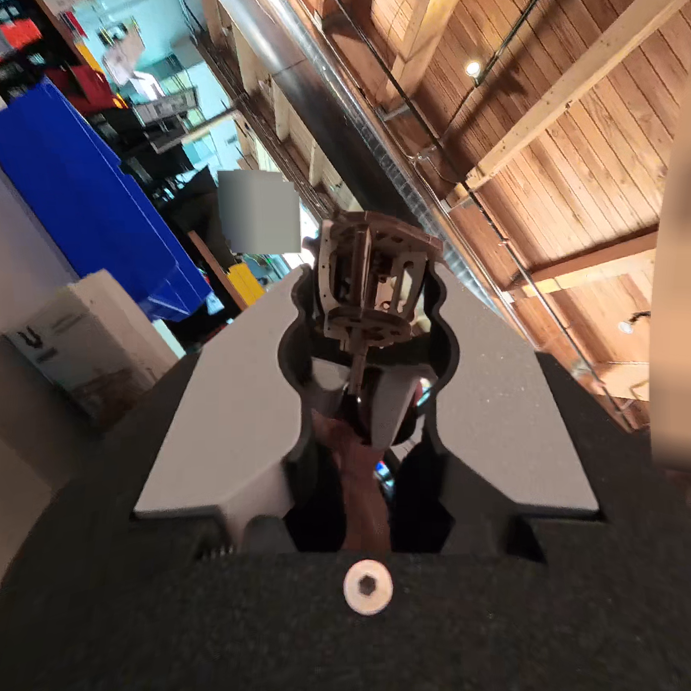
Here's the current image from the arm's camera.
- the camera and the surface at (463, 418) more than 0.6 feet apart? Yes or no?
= no
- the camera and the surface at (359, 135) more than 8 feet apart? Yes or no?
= yes
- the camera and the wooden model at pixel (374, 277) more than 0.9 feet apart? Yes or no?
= no
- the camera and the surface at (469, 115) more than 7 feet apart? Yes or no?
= yes
